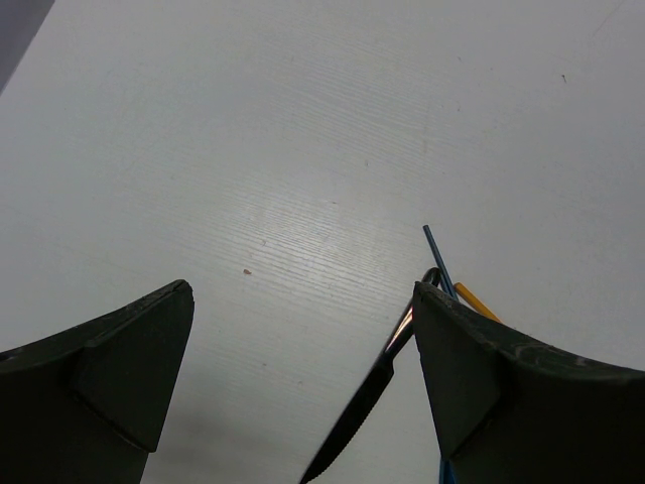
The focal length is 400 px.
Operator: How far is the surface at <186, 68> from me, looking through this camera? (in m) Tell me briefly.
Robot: The distance from the camera to the surface at <186, 68> is 0.373 m.
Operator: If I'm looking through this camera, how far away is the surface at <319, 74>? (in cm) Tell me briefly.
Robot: The depth of the surface at <319, 74> is 39.2 cm.
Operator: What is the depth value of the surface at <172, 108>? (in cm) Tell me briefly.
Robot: From the lens, the surface at <172, 108> is about 36.3 cm away.
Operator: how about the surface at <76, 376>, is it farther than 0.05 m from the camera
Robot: Yep
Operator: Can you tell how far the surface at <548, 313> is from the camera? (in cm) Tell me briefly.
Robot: From the lens, the surface at <548, 313> is about 38.2 cm away.
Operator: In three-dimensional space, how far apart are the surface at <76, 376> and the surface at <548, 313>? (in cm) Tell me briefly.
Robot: The straight-line distance between the surface at <76, 376> and the surface at <548, 313> is 41.2 cm.
